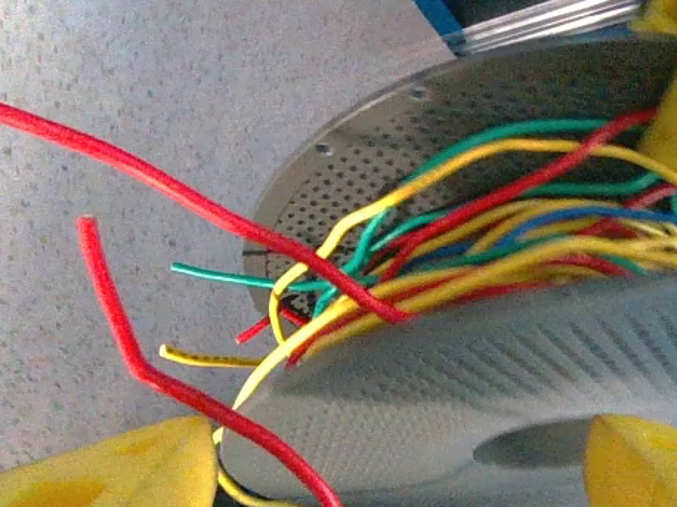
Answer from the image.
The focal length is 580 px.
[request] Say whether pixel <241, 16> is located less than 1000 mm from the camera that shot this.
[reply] yes
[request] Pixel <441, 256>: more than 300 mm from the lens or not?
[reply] no
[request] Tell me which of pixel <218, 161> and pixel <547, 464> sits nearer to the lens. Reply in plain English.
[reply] Of the two, pixel <218, 161> and pixel <547, 464>, the one nearest the camera is pixel <547, 464>.
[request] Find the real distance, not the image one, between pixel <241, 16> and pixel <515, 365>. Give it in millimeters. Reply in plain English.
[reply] The estimated distance from pixel <515, 365> to pixel <241, 16> is 401 mm.
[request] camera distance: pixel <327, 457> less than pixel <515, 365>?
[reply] no
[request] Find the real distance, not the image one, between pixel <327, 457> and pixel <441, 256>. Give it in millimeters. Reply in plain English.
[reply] The Euclidean distance from pixel <327, 457> to pixel <441, 256> measures 64 mm.
